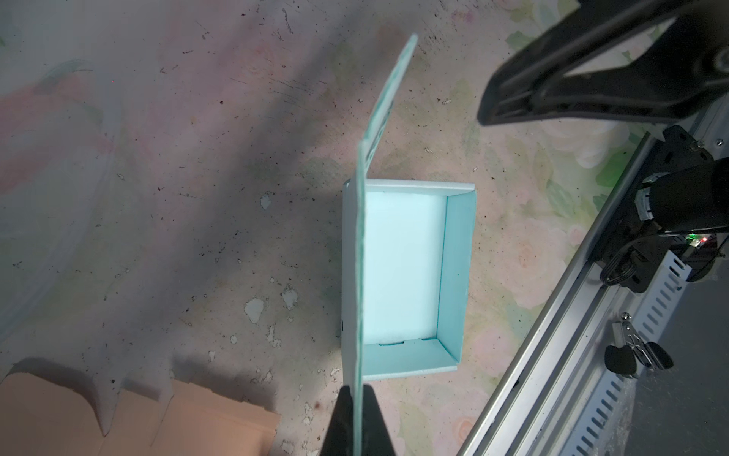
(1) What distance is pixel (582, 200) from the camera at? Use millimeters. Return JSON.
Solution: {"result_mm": 306}
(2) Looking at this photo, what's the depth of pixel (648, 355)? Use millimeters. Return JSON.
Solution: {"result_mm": 274}
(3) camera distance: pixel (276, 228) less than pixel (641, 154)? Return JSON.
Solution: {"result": true}
